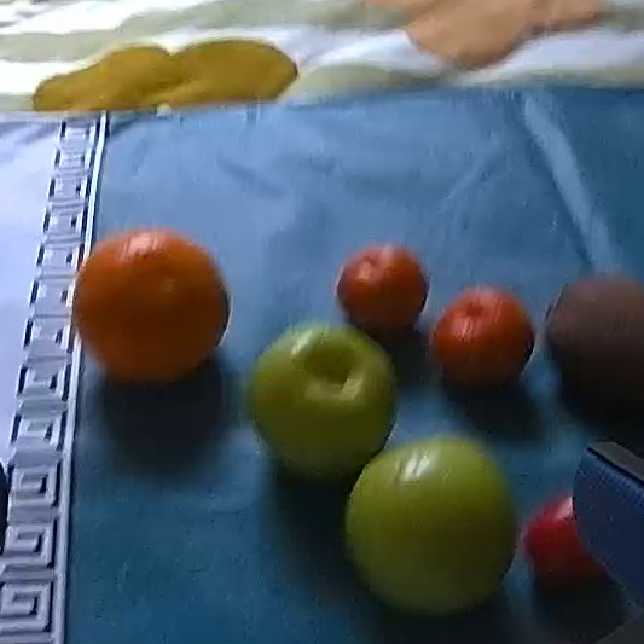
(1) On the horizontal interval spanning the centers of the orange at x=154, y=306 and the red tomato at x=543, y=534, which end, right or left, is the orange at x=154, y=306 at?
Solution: Left.
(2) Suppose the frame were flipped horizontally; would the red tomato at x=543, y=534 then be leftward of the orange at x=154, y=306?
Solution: Yes.
